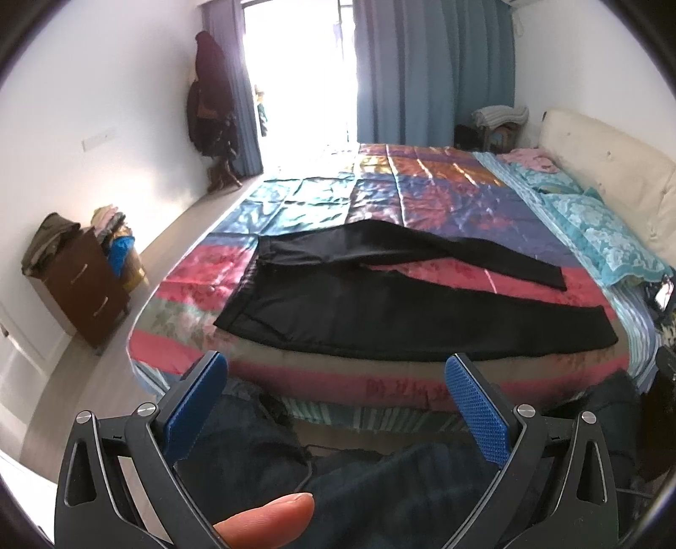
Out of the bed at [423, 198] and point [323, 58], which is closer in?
bed at [423, 198]
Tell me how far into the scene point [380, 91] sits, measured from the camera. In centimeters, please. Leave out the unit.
202.9
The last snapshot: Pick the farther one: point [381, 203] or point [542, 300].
point [381, 203]
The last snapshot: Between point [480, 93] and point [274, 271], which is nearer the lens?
point [274, 271]
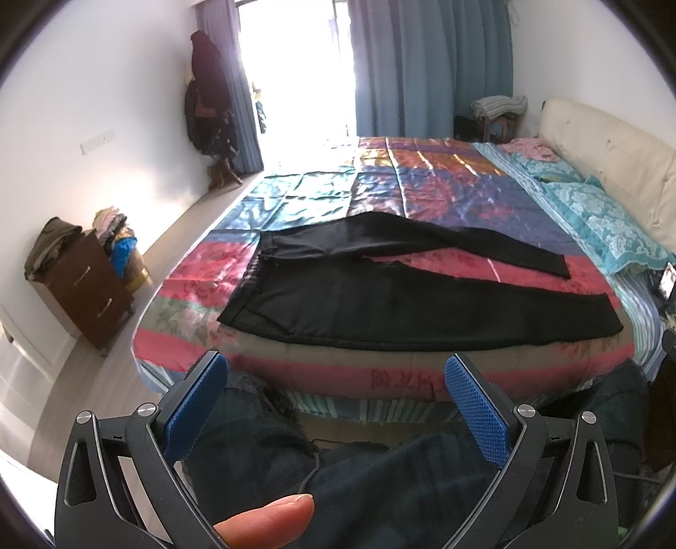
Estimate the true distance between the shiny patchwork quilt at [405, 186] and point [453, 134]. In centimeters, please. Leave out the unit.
178.0
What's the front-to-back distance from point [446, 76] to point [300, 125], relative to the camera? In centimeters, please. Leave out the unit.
116.6
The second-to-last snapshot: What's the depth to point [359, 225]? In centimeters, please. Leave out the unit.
72.9
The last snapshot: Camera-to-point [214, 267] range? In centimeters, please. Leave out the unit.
63.8
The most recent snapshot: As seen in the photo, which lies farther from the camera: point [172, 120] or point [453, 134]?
point [453, 134]
